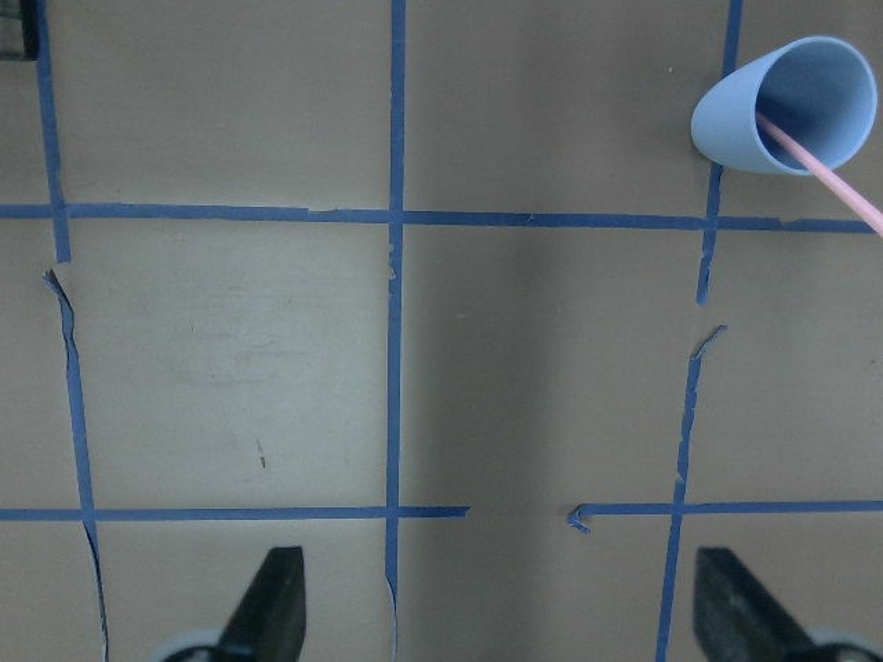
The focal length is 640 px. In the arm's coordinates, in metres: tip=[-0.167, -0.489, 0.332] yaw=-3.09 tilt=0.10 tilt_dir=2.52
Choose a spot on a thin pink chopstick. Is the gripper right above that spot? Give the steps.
Thin pink chopstick: at (838, 186)
Where the gripper would land: (431, 333)
Offset right in the picture ≈ 0.225 m
Offset up in the picture ≈ 0.100 m
Picture right, in the arm's axes = (cos(yaw), sin(yaw)) = (cos(-3.09), sin(-3.09)) = (-0.999, -0.052)
Picture up, in the arm's axes = (-sin(yaw), cos(yaw)) = (0.052, -0.999)
Move = offset right × picture right + offset up × picture up = 0.225 × (-0.999, -0.052) + 0.100 × (0.052, -0.999) = (-0.220, -0.112) m
Goal = tip + move = (-0.167, -0.489) + (-0.220, -0.112) = (-0.387, -0.601) m
Length of the move = √((-0.220)² + (-0.112)²) = 0.247 m
Lined up (within 0.02 m)? 0.247 ≥ 0.02, so no
